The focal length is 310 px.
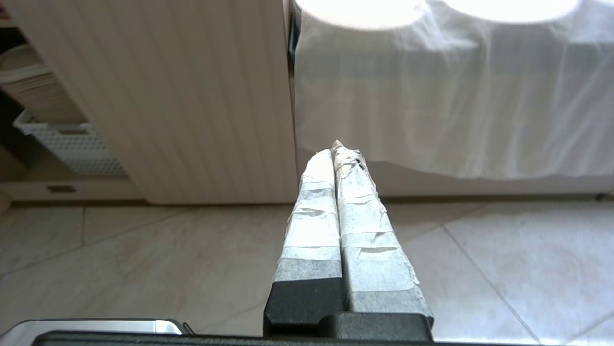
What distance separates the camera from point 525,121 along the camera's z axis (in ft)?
1.95

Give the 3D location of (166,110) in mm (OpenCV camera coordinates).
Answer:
(-266, -123, 583)

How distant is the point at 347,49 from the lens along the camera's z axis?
50.0 cm

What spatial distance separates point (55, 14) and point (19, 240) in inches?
27.69

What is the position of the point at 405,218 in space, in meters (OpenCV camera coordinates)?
(0.260, 0.115, 0.819)

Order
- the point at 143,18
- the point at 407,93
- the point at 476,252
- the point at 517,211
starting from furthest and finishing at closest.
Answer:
the point at 517,211, the point at 476,252, the point at 407,93, the point at 143,18

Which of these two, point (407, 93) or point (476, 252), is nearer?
point (407, 93)

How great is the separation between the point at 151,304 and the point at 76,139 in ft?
1.43

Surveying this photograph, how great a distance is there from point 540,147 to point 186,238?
0.85m

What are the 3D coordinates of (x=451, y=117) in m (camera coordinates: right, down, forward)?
(0.276, -0.111, 0.589)

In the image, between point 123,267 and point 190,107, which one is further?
point 123,267

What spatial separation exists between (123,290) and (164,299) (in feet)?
0.36

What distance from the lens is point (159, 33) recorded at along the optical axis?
0.47 metres

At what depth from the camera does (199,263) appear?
0.77m

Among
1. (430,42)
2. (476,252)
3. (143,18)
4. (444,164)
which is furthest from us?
(476,252)

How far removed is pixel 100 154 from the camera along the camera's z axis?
79.0 centimetres

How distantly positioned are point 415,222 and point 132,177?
2.356 feet

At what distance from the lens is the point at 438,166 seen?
69.7cm

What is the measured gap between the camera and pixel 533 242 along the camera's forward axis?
76.3 centimetres

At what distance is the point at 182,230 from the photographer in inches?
32.61

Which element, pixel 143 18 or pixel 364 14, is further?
pixel 364 14

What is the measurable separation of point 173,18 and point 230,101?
0.523 ft

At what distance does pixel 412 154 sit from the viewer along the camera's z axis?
66.8 centimetres
